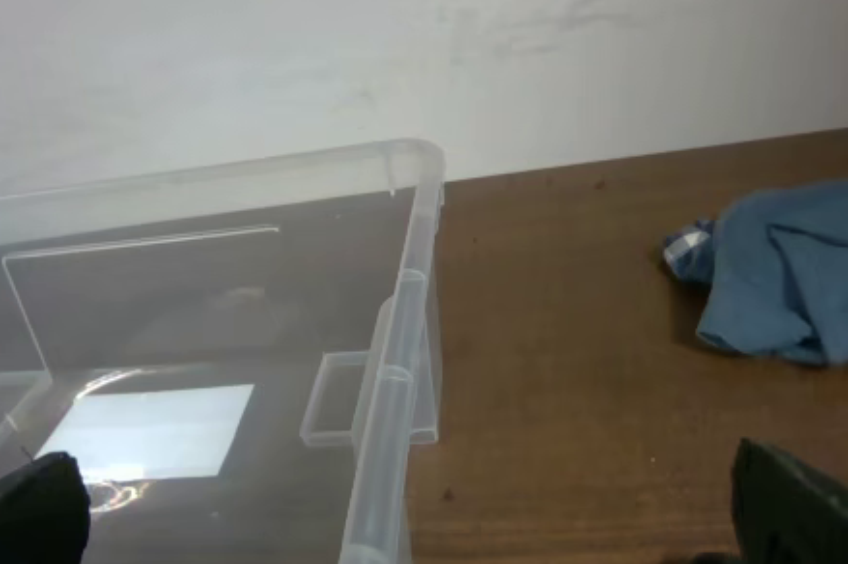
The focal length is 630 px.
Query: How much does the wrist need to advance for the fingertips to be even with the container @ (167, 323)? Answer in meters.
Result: 0.288 m along the approach axis.
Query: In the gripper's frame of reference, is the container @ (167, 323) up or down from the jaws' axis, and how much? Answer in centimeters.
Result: It's 14.3 cm down.
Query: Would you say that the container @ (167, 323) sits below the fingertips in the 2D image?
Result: No.
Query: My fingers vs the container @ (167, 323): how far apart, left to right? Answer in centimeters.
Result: 14.6 cm left.
